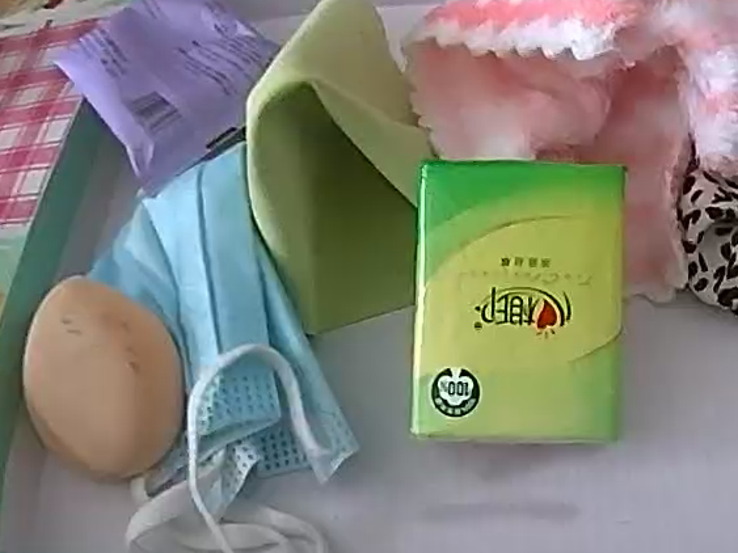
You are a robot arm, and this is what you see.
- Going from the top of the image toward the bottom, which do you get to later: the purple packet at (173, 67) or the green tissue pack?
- The green tissue pack
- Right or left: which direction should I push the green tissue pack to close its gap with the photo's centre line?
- Left
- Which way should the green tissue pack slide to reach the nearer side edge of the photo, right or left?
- Right
